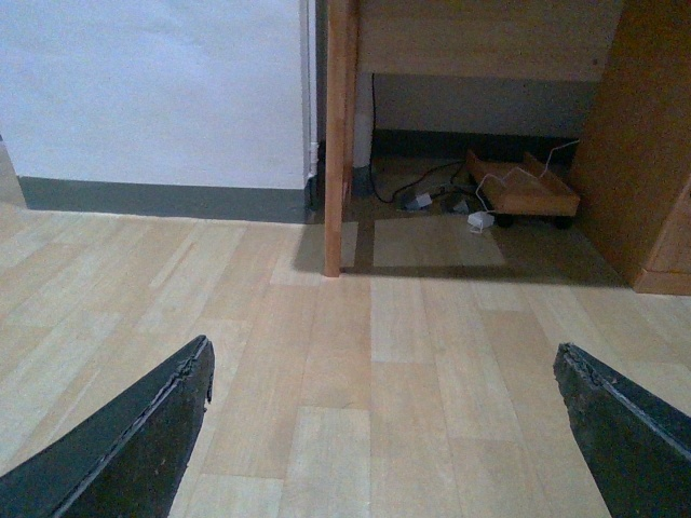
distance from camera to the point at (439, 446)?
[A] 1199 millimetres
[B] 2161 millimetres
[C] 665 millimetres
[C]
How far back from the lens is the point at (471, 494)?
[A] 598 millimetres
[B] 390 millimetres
[A]
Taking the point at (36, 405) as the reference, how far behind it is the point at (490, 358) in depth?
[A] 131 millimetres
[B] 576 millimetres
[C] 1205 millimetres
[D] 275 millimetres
[A]
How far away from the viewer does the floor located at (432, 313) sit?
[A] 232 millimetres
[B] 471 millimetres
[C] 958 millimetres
[C]
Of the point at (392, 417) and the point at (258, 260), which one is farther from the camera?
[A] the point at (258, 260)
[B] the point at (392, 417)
[A]
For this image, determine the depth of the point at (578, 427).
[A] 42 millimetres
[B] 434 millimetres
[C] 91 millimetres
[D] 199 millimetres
[C]
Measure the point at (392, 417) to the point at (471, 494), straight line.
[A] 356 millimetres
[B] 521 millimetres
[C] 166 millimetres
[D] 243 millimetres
[C]
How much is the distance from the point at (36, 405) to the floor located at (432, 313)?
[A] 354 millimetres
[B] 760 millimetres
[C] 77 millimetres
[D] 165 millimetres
[B]
